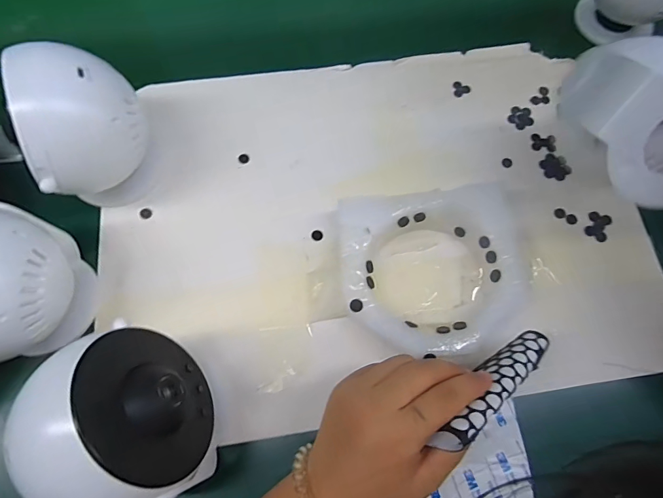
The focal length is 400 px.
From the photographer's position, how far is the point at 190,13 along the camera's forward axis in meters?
1.072

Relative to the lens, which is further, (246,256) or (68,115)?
(246,256)

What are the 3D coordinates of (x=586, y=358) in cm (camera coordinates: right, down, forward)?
(21.7, 9.4, 31.7)

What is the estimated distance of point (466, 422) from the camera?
0.681 ft

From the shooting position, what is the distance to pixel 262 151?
0.397 metres

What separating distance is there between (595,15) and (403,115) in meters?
0.261

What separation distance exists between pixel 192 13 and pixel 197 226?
3.064 ft

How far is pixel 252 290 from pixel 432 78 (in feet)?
0.939

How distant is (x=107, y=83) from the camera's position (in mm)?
311

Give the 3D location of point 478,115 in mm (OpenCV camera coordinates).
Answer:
(153, -137, 402)

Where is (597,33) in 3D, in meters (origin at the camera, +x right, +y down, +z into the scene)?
(0.301, -0.242, 0.429)

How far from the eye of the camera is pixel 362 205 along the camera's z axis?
0.336 meters

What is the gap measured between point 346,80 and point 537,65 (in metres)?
0.206

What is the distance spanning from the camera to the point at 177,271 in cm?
36.2

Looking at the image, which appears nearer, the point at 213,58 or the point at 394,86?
the point at 394,86

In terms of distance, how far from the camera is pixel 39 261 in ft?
0.933

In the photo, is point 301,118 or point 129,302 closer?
point 129,302

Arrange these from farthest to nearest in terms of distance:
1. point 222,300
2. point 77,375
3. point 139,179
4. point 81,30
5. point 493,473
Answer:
point 81,30 → point 139,179 → point 222,300 → point 493,473 → point 77,375

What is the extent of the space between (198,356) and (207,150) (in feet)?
0.641

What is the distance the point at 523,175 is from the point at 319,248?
21.0 cm

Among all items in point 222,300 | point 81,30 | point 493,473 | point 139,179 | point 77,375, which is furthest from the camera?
point 81,30

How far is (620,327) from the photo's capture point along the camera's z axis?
31.8 cm

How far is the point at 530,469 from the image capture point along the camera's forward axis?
0.892ft
